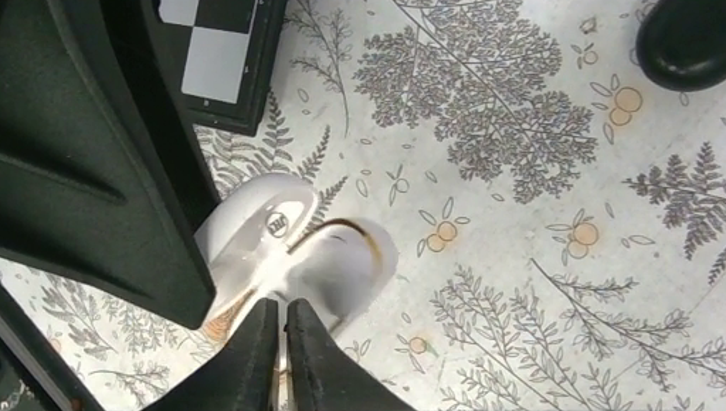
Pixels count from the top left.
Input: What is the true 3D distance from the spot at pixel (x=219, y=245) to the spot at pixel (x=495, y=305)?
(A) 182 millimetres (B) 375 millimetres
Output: A
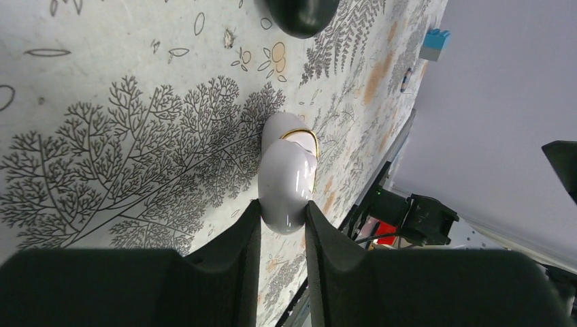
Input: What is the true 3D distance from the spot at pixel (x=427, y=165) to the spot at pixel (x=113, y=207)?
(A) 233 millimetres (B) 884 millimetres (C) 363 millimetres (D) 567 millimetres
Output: B
